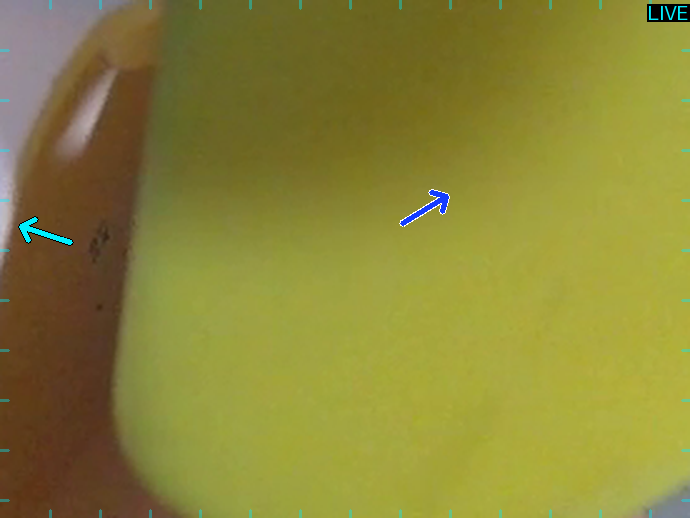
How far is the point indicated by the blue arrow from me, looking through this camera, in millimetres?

30 mm

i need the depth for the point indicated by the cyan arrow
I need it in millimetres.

44 mm

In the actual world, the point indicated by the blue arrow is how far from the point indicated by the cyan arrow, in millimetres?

23 mm

